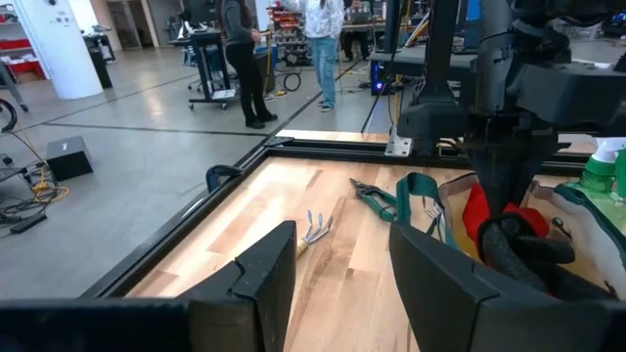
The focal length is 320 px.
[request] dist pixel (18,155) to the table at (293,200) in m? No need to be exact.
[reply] 4.0
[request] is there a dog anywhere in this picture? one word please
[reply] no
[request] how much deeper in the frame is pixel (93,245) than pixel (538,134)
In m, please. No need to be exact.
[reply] 1.7
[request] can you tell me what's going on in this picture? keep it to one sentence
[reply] a black robot arm reaches into an open bag on a wooden tabletop with some garden tools, while people stand around in a big workshop behind it.
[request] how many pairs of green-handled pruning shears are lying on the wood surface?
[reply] just one
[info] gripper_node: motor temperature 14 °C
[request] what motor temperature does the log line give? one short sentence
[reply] the log gives a motor temperature of 14 °C.
